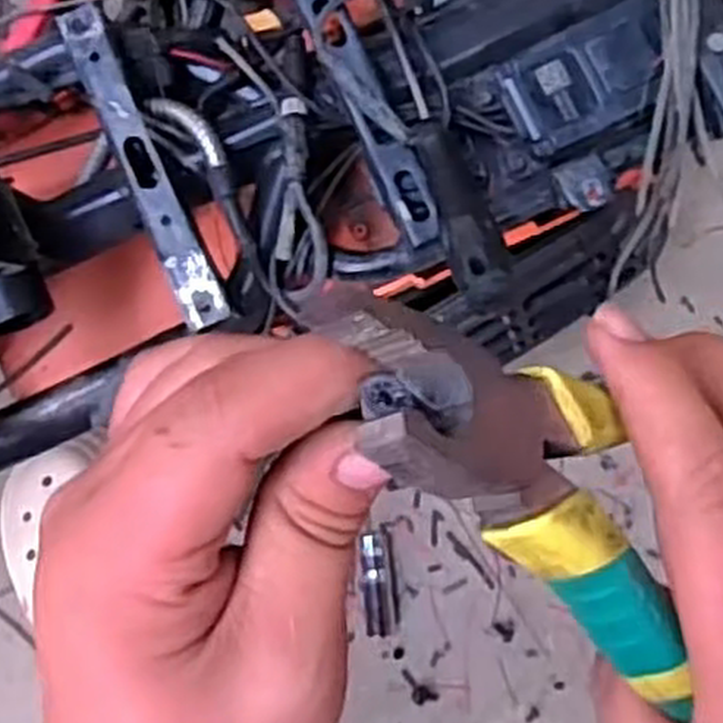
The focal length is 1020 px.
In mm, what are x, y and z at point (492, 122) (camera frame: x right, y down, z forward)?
(72, -131, 550)

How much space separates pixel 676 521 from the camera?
22.1 cm

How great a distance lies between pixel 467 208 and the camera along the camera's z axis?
1.533ft

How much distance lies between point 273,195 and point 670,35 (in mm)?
228

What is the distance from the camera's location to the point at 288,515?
22.0cm

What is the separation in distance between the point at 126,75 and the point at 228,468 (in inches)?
15.97

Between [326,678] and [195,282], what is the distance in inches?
13.39

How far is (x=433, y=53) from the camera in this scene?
1.832 ft

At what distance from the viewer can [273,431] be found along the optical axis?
0.20m

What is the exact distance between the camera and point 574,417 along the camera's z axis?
225 millimetres

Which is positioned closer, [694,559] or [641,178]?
[694,559]

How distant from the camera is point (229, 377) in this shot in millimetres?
199

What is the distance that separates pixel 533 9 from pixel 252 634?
1.454ft

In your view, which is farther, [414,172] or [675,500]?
[414,172]

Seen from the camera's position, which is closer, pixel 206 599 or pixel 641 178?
pixel 206 599

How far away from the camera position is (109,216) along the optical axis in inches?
22.52

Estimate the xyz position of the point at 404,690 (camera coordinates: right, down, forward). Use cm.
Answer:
(3.4, 26.0, 83.6)

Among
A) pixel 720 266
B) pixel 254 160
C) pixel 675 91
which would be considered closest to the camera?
pixel 675 91

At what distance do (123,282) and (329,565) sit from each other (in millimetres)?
460

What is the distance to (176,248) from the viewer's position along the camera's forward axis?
0.54 m

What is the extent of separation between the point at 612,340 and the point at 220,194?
13.77 inches

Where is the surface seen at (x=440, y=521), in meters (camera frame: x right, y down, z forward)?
(0.064, 0.128, 0.837)

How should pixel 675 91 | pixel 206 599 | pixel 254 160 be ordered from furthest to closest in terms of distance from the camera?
1. pixel 254 160
2. pixel 675 91
3. pixel 206 599
